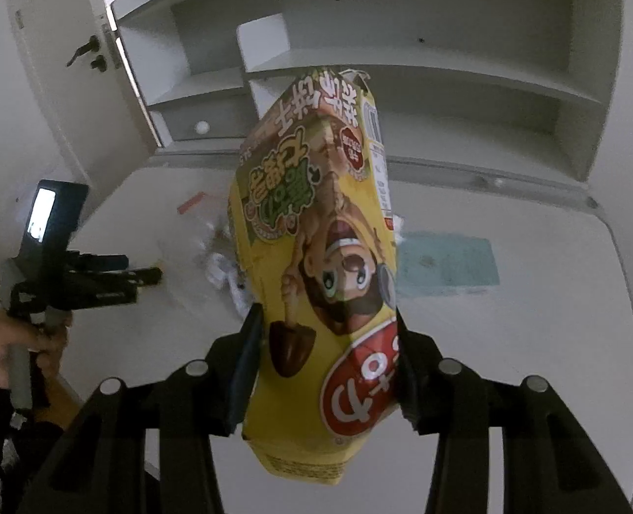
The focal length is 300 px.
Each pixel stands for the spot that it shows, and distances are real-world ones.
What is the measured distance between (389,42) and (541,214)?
350 mm

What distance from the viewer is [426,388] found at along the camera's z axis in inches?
2.90

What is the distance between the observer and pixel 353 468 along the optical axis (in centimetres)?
16.1

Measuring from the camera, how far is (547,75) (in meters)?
0.259

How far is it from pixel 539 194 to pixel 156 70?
27.32 inches

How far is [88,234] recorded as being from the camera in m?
0.393

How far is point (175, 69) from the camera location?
50.3 cm

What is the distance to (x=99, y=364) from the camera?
23.6 cm

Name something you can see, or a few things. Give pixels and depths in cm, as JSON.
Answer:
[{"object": "white desk", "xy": [543, 309], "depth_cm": 20.2}, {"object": "big yellow snack bag", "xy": [322, 260], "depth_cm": 8.5}]

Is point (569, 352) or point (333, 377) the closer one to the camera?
point (333, 377)

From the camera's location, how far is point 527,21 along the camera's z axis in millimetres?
259

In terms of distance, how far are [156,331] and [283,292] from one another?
223 millimetres

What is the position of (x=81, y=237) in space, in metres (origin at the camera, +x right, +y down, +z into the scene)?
(-0.393, -0.025, 0.392)

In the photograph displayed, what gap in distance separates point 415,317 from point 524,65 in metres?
0.389

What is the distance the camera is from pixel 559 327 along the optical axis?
18.7 cm

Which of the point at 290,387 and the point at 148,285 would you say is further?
the point at 148,285

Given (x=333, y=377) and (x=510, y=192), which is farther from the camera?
(x=510, y=192)

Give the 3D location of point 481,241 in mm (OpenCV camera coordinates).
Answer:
(160, -13, 262)
